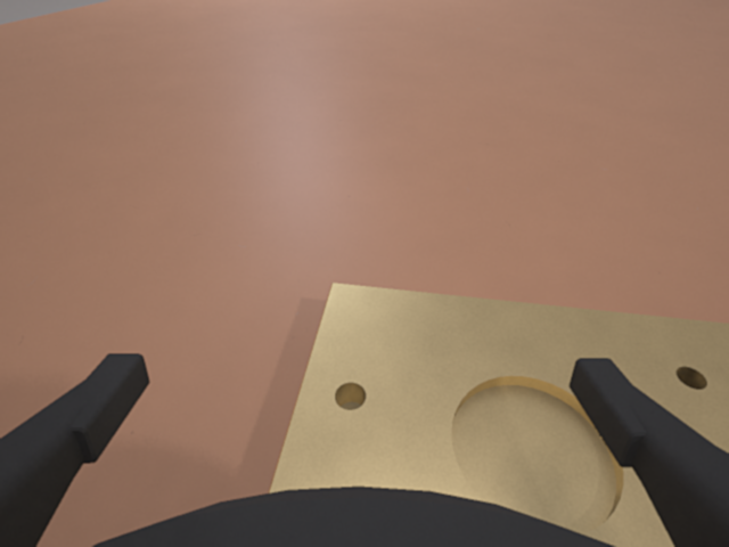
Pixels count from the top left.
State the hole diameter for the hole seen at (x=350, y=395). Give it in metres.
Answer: 0.010 m
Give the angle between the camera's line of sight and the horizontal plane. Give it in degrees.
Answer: 42°
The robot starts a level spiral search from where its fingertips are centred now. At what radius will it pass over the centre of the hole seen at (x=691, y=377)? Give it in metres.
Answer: 0.107 m
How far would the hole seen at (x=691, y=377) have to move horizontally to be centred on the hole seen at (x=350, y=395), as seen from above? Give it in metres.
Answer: 0.109 m
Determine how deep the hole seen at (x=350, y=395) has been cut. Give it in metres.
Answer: 0.011 m
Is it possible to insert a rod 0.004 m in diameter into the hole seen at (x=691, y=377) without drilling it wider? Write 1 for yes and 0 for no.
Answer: 1
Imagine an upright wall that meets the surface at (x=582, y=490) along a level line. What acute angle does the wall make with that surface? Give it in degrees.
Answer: 90°
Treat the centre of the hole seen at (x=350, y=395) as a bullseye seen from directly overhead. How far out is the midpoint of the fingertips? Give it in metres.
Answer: 0.009 m
